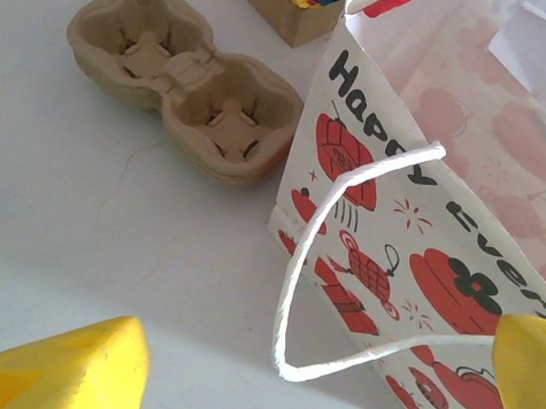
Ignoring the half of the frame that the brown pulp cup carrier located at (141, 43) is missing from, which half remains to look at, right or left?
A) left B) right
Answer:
A) left
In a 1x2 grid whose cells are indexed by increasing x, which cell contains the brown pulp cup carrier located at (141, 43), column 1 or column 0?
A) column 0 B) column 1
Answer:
A) column 0
